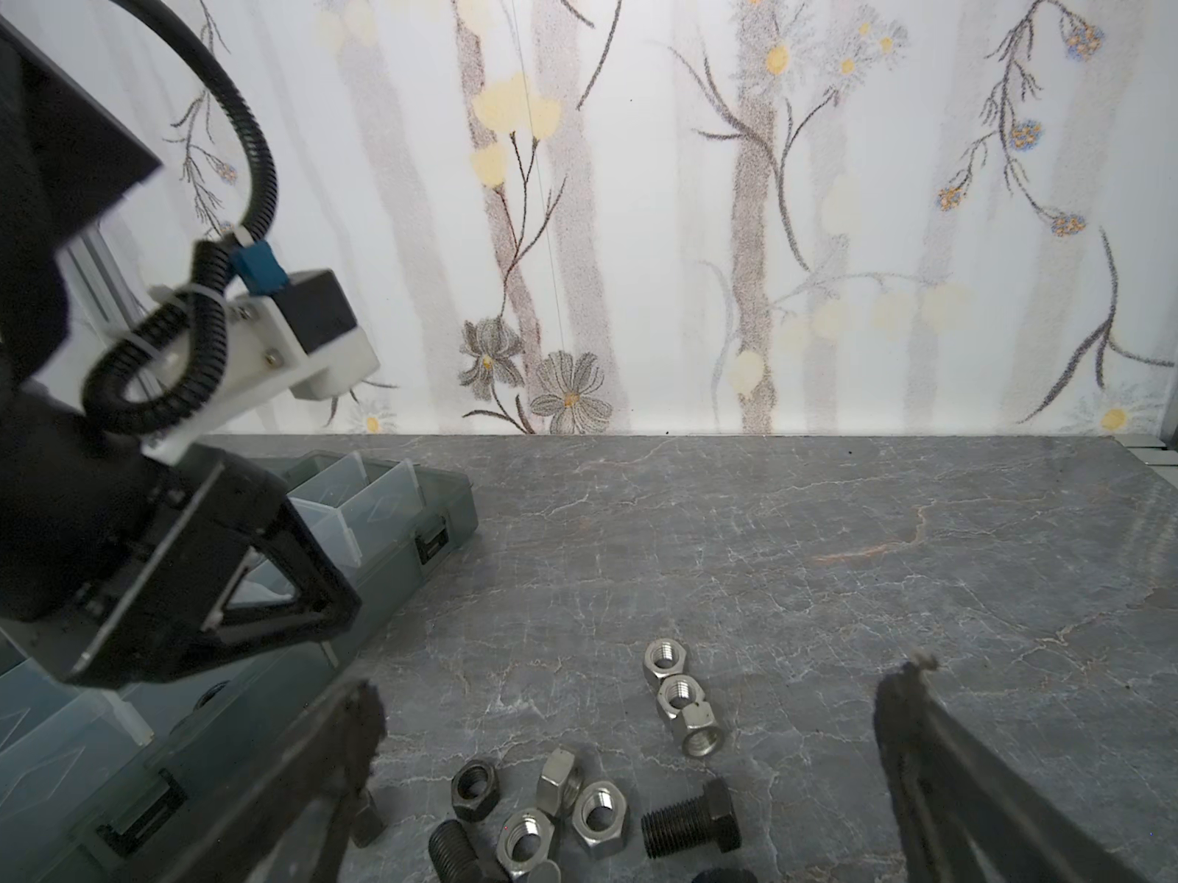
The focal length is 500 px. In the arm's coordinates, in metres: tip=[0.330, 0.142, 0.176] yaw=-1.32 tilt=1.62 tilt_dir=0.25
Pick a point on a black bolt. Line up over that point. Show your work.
Black bolt: pixel (699, 820)
Where the gripper would land: below the image
Offset right in the image ≈ 0.014 m
Offset up in the image ≈ 0.067 m
Image right, in the arm's axes = (cos(yaw), sin(yaw)) = (cos(-1.32), sin(-1.32)) = (0.248, -0.969)
Image up, in the arm's axes = (-sin(yaw), cos(yaw)) = (0.969, 0.248)
Move = offset right · image right + offset up · image up = 0.014 · (0.248, -0.969) + 0.067 · (0.969, 0.248) = (0.068, 0.003) m
New position = tip + move = (0.330, 0.142) + (0.068, 0.003) = (0.398, 0.145) m
Distance to move = √(0.068² + 0.003²) = 0.068 m
Lined up before moving (within 0.02 m)? 0.068 ≥ 0.02, so no
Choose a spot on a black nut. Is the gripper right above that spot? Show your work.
Black nut: pixel (478, 780)
Where the gripper would land: below the image
Offset right in the image ≈ -0.096 m
Offset up in the image ≈ 0.100 m
Image right, in the arm's axes = (cos(yaw), sin(yaw)) = (cos(-1.32), sin(-1.32)) = (0.248, -0.969)
Image up, in the arm's axes = (-sin(yaw), cos(yaw)) = (0.969, 0.248)
Move = offset right · image right + offset up · image up = -0.096 · (0.248, -0.969) + 0.100 · (0.969, 0.248) = (0.073, 0.118) m
New position = tip + move = (0.330, 0.142) + (0.073, 0.118) = (0.403, 0.260) m
Distance to move = √(0.073² + 0.118²) = 0.139 m
Lined up (within 0.02 m)? 0.139 ≥ 0.02, so no
